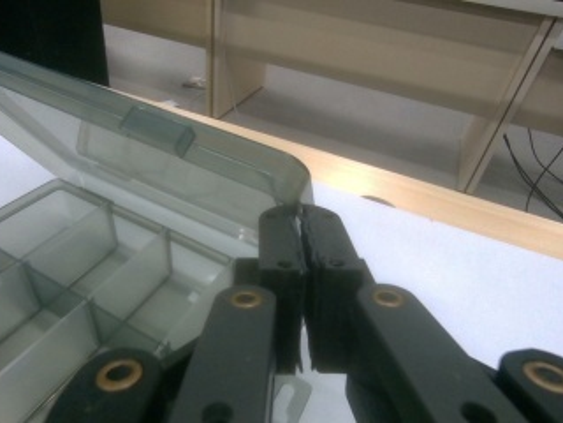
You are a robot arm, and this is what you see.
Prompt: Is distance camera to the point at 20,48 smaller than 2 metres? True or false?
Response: True

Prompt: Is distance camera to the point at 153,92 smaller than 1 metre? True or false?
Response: False

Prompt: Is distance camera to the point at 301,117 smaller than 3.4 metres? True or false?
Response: True

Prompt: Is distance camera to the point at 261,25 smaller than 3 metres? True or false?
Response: True

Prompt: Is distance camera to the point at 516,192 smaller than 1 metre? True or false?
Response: False

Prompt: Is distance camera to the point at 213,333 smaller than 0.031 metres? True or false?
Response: False

